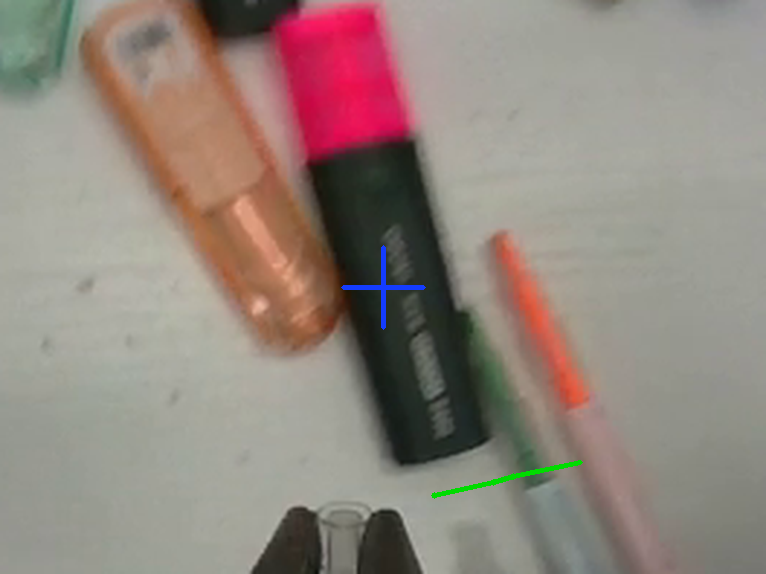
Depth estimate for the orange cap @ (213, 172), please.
274 mm

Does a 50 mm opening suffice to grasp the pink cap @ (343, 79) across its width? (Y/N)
Y

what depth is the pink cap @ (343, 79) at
274 mm

